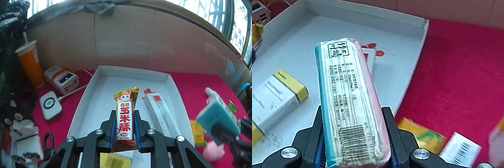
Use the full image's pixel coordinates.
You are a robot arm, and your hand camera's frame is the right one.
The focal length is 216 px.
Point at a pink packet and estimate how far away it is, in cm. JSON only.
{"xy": [350, 109], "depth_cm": 9.3}
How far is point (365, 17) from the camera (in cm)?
38.6
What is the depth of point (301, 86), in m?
0.27
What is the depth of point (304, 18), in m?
0.43
